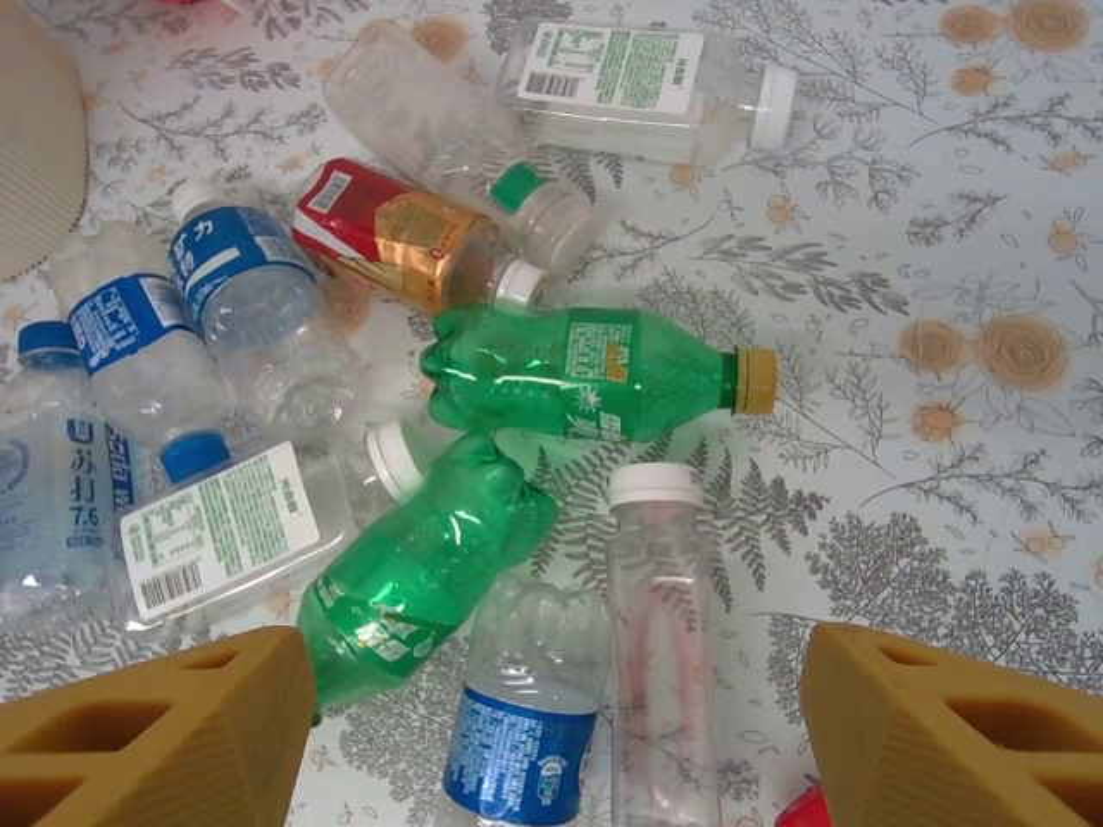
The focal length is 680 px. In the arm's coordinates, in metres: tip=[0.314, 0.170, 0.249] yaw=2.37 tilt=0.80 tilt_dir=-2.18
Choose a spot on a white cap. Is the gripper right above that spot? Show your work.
White cap: pixel (779, 78)
Going straight down, the gripper lands at: (631, 651)
Offset right in the image ≈ 0.086 m
Offset up in the image ≈ 0.273 m
Image right, in the arm's axes = (cos(yaw), sin(yaw)) = (cos(2.37), sin(2.37)) = (-0.717, 0.697)
Image up, in the arm's axes = (-sin(yaw), cos(yaw)) = (-0.697, -0.717)
Move = offset right × image right + offset up × image up = 0.086 × (-0.717, 0.697) + 0.273 × (-0.697, -0.717) = (-0.252, -0.136) m
Goal = tip + move = (0.314, 0.170) + (-0.252, -0.136) = (0.062, 0.034) m
Distance to move = √((-0.252)² + (-0.136)²) = 0.286 m
Lined up (within 0.02 m)? 0.286 ≥ 0.02, so no
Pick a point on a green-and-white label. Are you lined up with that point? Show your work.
Green-and-white label: pixel (641, 69)
Going straight down, the gripper lands at: (631, 651)
Offset right in the image ≈ 0.017 m
Offset up in the image ≈ 0.290 m
Image right, in the arm's axes = (cos(yaw), sin(yaw)) = (cos(2.37), sin(2.37)) = (-0.717, 0.697)
Image up, in the arm's axes = (-sin(yaw), cos(yaw)) = (-0.697, -0.717)
Move = offset right × image right + offset up × image up = 0.017 × (-0.717, 0.697) + 0.290 × (-0.697, -0.717) = (-0.214, -0.196) m
Goal = tip + move = (0.314, 0.170) + (-0.214, -0.196) = (0.100, -0.026) m
Distance to move = √((-0.214)² + (-0.196)²) = 0.290 m
Lined up (within 0.02 m)? 0.290 ≥ 0.02, so no
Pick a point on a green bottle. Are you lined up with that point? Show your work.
Green bottle: pixel (579, 371)
Going straight down, the gripper lands at: (631, 651)
Offset right in the image ≈ -0.018 m
Offset up in the image ≈ 0.114 m
Image right, in the arm's axes = (cos(yaw), sin(yaw)) = (cos(2.37), sin(2.37)) = (-0.717, 0.697)
Image up, in the arm's axes = (-sin(yaw), cos(yaw)) = (-0.697, -0.717)
Move = offset right × image right + offset up × image up = -0.018 × (-0.717, 0.697) + 0.114 × (-0.697, -0.717) = (-0.067, -0.094) m
Goal = tip + move = (0.314, 0.170) + (-0.067, -0.094) = (0.247, 0.076) m
Distance to move = √((-0.067)² + (-0.094)²) = 0.115 m
Lined up (within 0.02 m)? 0.115 ≥ 0.02, so no
